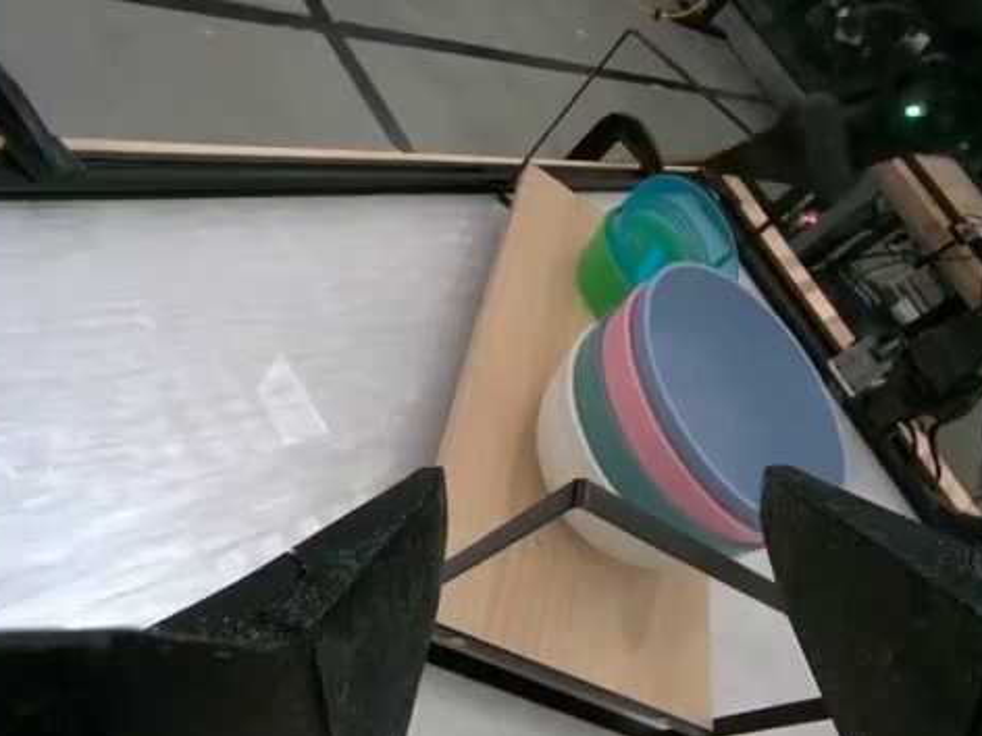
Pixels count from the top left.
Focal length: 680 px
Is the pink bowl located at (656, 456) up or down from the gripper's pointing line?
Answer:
Move down.
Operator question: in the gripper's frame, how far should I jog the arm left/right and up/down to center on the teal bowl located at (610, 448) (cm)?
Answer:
It's 2 cm to the right and 8 cm down.
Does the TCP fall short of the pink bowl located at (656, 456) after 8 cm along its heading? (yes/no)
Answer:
yes
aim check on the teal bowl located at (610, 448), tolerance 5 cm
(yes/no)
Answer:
no
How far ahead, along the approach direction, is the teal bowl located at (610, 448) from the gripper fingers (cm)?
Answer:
It's 18 cm.
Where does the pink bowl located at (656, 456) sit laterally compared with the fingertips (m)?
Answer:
Probably 0.04 m to the right.
